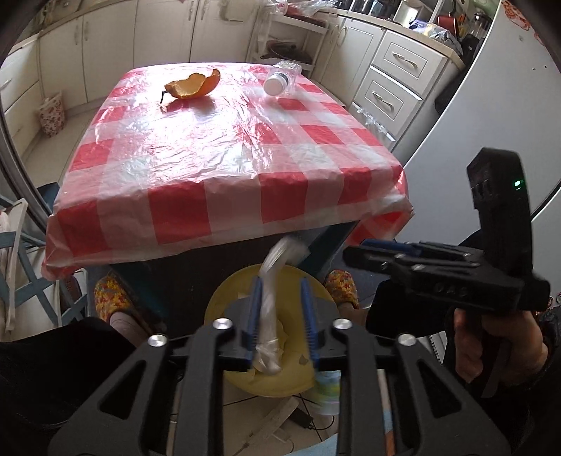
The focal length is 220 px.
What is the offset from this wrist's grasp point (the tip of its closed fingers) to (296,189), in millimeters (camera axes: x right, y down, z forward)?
(19, -76, 100)

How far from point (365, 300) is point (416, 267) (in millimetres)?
626

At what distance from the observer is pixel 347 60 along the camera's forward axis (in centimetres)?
83.2

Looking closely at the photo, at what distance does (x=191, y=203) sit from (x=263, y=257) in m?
0.481

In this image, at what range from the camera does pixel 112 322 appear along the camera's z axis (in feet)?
1.073

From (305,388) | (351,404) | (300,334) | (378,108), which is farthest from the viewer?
(378,108)

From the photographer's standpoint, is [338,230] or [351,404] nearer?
[351,404]

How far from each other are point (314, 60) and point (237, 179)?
133.4 centimetres

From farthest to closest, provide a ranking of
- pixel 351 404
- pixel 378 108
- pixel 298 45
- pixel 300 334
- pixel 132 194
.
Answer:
pixel 298 45, pixel 378 108, pixel 300 334, pixel 132 194, pixel 351 404

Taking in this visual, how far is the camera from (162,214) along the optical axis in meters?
0.179

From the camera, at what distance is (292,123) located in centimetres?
31.0

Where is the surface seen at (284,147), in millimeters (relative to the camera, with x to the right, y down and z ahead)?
(7, -102, 261)

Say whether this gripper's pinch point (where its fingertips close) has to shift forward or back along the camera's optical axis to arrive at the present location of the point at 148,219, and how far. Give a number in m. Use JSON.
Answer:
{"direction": "forward", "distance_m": 0.043}

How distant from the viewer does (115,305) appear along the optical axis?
0.374 m

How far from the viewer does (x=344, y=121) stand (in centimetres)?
37.3

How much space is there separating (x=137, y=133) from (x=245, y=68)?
39.7 cm

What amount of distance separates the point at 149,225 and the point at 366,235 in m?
0.434

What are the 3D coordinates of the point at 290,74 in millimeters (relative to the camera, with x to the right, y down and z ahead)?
(22, -313, 359)

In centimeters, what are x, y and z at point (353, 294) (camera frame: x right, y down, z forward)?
(20.6, 18.4, 55.6)

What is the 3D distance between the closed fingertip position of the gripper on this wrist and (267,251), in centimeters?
54.4

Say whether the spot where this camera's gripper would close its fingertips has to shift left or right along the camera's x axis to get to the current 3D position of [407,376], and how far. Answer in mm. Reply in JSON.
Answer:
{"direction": "right", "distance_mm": 41}

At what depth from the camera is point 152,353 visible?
57 millimetres

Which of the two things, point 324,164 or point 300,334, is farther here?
point 300,334

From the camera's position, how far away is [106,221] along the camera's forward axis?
0.506ft

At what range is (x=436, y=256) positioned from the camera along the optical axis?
0.157 m

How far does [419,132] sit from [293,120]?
2.308 feet

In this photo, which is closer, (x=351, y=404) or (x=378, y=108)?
(x=351, y=404)
